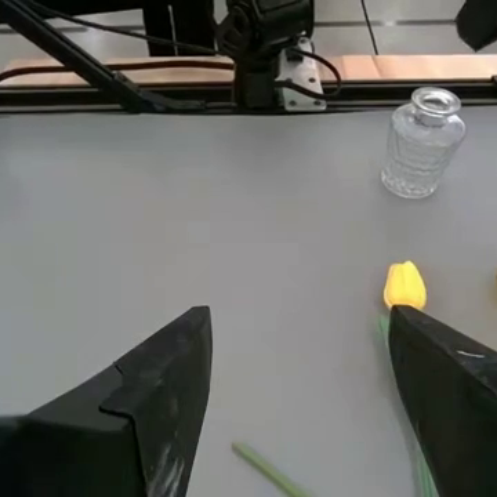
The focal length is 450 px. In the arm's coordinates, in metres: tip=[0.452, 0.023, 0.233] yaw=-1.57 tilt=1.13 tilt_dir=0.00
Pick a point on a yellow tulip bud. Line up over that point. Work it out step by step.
Yellow tulip bud: pixel (405, 285)
Where the gripper would land: below the picture
Gap right in the picture ≈ 0.108 m
Gap up in the picture ≈ 0.174 m
Picture right, in the arm's axes = (cos(yaw), sin(yaw)) = (cos(-1.57), sin(-1.57)) = (0.001, -1.000)
Picture up, in the arm's axes = (-sin(yaw), cos(yaw)) = (1.000, 0.001)
Move = gap right × picture right + gap up × picture up = 0.108 × (0.001, -1.000) + 0.174 × (1.000, 0.001) = (0.174, -0.108) m
New position = tip + move = (0.452, 0.023) + (0.174, -0.108) = (0.626, -0.085) m
Length of the move = √(0.174² + (-0.108)²) = 0.205 m
Lined up to begin with (within 0.02 m)? 0.205 ≥ 0.02, so no
